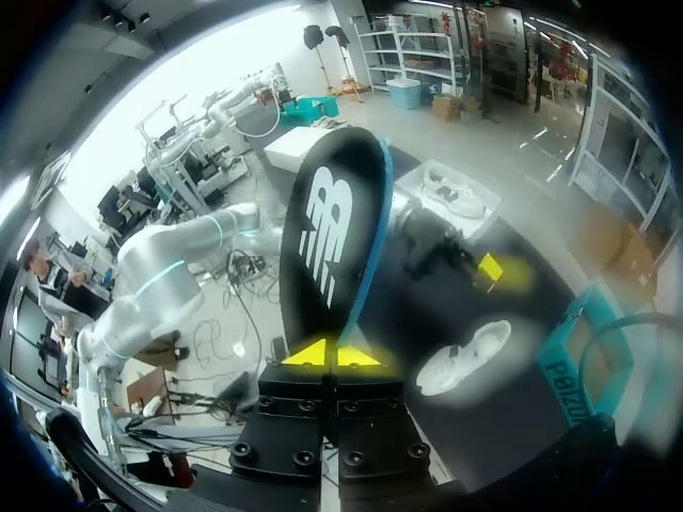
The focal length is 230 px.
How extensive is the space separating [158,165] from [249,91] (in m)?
0.863

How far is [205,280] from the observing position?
2073 millimetres

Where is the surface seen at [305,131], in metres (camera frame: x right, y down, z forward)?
(-0.180, -0.794, 1.246)

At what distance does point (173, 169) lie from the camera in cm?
145.4

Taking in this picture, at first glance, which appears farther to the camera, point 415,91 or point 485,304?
point 415,91

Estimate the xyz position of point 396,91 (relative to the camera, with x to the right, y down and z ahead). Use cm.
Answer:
(105.2, -284.1, 294.2)

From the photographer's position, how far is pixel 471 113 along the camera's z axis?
95.42 inches

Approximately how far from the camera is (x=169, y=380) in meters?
1.493

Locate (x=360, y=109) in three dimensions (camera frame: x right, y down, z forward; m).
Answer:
(0.474, -2.750, 3.478)

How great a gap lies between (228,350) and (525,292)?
1908 millimetres

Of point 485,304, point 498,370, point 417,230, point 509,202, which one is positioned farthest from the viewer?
point 509,202

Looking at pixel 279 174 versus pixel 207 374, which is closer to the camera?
pixel 279 174

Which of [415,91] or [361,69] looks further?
[361,69]

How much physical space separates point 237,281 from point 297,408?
2047 mm

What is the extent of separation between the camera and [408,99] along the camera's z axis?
2.940 metres

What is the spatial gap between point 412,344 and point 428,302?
0.139 metres

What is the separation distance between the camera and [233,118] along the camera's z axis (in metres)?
1.035

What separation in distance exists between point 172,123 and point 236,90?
8.111ft

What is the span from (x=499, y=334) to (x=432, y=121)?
3368mm

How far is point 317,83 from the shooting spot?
3563 mm

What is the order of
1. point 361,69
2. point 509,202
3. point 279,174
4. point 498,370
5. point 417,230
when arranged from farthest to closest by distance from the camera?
point 361,69
point 509,202
point 279,174
point 498,370
point 417,230

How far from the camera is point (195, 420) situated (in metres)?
1.242

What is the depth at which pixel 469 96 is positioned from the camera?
229.4 cm
